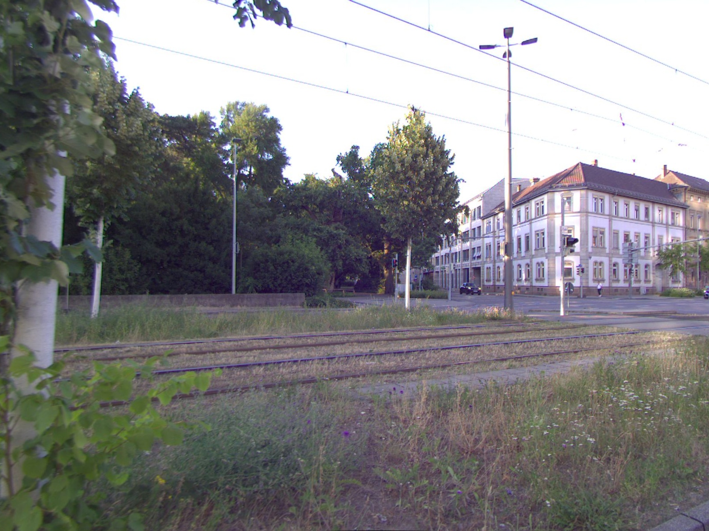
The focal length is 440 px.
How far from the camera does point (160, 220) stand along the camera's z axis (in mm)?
23355

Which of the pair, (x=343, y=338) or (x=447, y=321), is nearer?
(x=343, y=338)

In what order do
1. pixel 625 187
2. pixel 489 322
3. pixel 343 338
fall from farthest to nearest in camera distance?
pixel 625 187, pixel 489 322, pixel 343 338

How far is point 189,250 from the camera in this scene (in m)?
24.5

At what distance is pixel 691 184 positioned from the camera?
200 ft

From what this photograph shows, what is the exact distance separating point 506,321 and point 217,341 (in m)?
8.70

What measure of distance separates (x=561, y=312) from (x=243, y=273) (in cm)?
1804

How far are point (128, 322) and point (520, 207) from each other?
55.9 meters

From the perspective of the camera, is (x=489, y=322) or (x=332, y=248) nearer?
(x=489, y=322)

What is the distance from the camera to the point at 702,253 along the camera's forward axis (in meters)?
55.4

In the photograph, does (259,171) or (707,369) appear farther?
(259,171)

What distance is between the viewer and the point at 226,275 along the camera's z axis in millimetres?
25500

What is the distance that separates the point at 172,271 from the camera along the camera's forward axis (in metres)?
24.3

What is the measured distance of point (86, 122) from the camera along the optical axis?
1963 mm

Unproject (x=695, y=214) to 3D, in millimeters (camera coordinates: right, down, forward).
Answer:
(51243, -7366, 62638)

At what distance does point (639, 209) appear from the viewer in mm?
54756

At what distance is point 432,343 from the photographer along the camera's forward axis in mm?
9009

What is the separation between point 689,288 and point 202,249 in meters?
55.1

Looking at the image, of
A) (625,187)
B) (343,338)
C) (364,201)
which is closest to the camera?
(343,338)

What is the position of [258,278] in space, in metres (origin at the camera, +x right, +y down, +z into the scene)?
(-5.66, 0.78, 26.21)

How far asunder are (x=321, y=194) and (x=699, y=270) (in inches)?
2130

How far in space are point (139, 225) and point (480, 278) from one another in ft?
195

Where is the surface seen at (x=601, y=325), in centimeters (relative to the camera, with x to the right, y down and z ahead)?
(725, 169, 1235)
